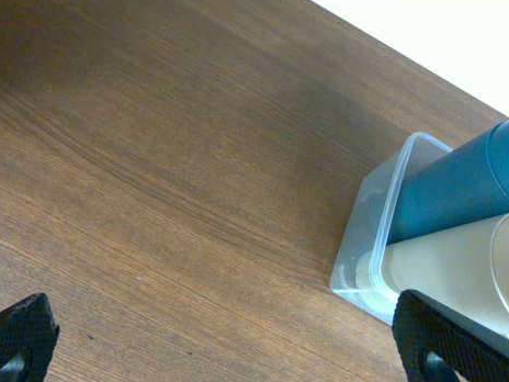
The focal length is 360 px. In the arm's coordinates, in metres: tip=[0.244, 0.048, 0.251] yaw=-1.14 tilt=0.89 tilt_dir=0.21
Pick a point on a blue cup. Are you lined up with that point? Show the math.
Blue cup: pixel (508, 172)
Where the gripper would land, going straight down: (150, 328)
Error right in the picture ≈ 0.242 m
Error up in the picture ≈ 0.109 m
Picture right, in the arm's axes = (cos(yaw), sin(yaw)) = (cos(-1.14), sin(-1.14)) = (0.418, -0.909)
Picture up, in the arm's axes = (-sin(yaw), cos(yaw)) = (0.909, 0.418)
Move = error right · picture right + error up · picture up = 0.242 · (0.418, -0.909) + 0.109 · (0.909, 0.418) = (0.200, -0.174) m
Goal = tip + move = (0.244, 0.048) + (0.200, -0.174) = (0.444, -0.126) m
Length of the move = √(0.200² + (-0.174)²) = 0.265 m
Lined up (within 0.02 m)? 0.265 ≥ 0.02, so no
